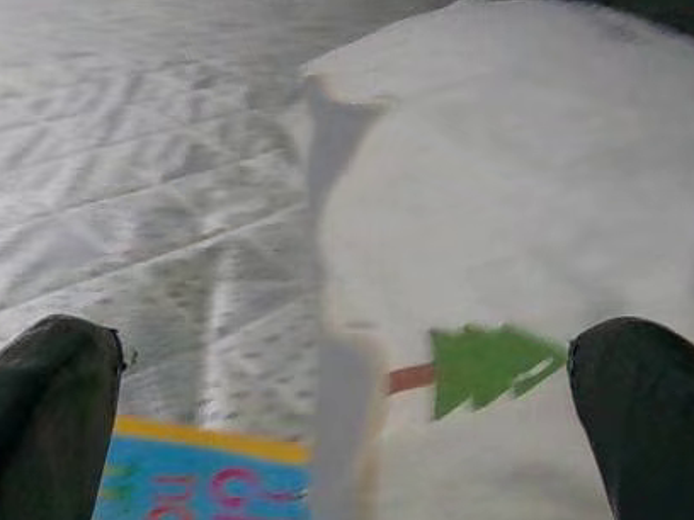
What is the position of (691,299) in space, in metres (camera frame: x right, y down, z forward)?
(0.110, 0.013, 0.230)

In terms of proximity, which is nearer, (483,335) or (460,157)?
(483,335)

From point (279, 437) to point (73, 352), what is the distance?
0.294 metres

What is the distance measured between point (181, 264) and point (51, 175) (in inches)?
7.23

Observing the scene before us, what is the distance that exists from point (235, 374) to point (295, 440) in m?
0.060

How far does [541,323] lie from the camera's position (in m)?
0.237

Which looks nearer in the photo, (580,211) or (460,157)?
(580,211)

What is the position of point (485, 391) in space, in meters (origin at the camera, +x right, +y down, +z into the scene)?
(0.044, 0.043, 0.225)

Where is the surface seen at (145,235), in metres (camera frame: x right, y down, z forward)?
(-0.154, -0.018, 0.519)

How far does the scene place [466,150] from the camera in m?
0.331

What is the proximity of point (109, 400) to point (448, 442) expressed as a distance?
0.470 ft

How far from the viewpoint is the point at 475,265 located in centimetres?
26.9

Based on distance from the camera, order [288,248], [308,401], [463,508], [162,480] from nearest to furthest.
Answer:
[463,508]
[162,480]
[308,401]
[288,248]

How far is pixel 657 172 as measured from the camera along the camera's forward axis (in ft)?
0.915

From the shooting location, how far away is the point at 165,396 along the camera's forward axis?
1.239 feet

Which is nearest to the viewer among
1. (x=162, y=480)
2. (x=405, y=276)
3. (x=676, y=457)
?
(x=676, y=457)

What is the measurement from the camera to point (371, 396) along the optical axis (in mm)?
243

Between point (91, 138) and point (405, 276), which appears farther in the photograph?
point (91, 138)

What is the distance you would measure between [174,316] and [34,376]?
1.240 feet

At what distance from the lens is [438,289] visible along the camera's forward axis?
0.268m

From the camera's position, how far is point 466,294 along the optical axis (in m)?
0.259

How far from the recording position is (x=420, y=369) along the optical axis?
24.0 cm

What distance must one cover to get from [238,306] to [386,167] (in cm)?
16.1
